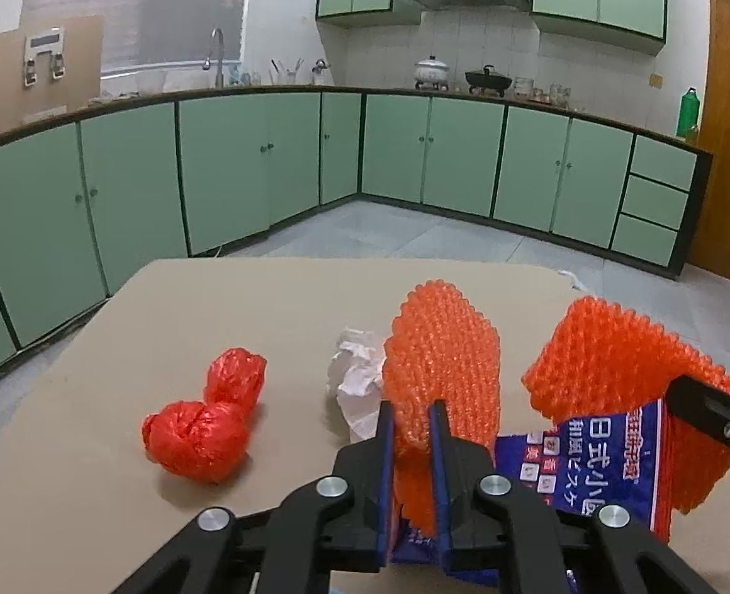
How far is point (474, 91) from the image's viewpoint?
6.844 ft

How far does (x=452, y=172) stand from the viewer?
214.9cm

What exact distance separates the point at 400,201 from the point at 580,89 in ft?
4.653

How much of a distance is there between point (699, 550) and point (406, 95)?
7.848 ft

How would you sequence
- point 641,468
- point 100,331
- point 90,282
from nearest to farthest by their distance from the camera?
1. point 641,468
2. point 100,331
3. point 90,282

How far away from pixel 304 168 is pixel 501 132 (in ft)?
3.592

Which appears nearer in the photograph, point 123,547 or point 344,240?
point 123,547

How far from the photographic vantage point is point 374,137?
2.319 meters

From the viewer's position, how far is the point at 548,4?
4.857 feet

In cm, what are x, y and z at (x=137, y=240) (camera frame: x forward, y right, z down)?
(131.3, -89.7, -22.3)

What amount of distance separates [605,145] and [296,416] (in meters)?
2.045

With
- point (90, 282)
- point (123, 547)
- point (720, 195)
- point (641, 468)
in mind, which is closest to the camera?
point (641, 468)

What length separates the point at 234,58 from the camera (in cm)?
187.4

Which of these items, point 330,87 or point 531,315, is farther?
point 330,87

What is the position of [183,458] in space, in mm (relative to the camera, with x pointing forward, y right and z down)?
(169, -95, 80)

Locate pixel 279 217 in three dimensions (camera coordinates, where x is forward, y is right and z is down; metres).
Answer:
(1.978, -0.455, -0.420)

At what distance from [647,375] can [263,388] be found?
237 millimetres

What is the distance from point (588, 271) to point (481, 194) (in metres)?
0.765

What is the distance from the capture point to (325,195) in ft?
7.408

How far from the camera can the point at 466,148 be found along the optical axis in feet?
6.684

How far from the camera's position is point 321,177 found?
216.7 cm

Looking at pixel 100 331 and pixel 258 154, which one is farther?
pixel 258 154

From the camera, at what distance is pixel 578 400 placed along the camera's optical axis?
0.475 feet
